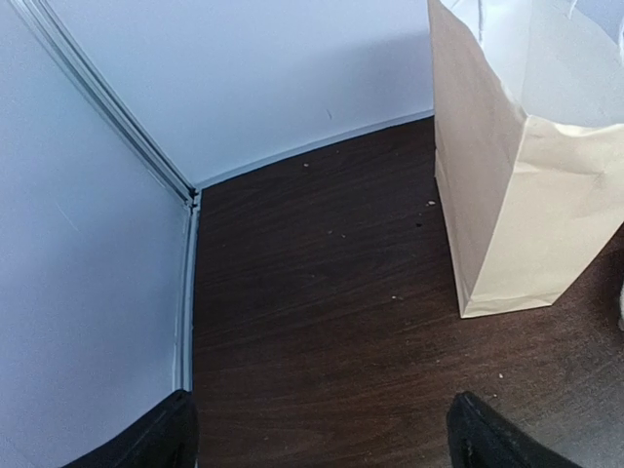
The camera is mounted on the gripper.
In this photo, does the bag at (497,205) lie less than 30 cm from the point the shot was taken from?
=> Yes
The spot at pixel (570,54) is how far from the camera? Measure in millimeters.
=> 180 mm
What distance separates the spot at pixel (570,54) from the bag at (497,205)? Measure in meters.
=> 0.163 m
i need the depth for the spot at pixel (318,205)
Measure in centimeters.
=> 47.5 cm
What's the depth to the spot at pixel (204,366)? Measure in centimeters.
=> 39.3 cm
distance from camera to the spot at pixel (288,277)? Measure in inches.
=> 16.8 in
